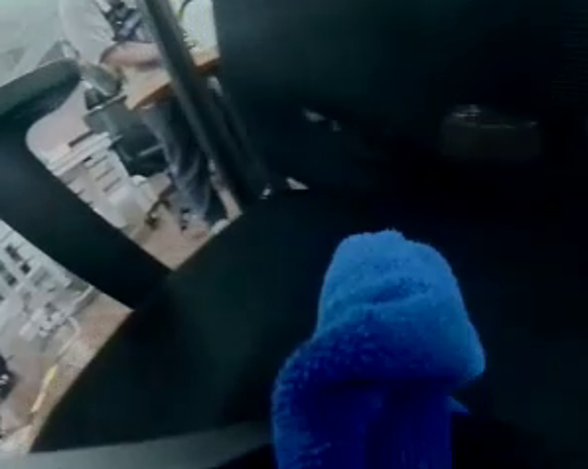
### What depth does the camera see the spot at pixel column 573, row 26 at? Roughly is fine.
Looks like 0.11 meters.

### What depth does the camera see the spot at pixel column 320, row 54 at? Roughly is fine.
Looks like 0.22 meters.

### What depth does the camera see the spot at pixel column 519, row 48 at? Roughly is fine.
Looks like 0.14 meters.

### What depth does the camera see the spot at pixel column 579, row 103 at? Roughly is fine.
Looks like 0.14 meters.

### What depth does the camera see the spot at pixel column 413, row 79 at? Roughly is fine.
Looks like 0.20 meters.

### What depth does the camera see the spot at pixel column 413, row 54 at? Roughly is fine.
Looks like 0.19 meters.

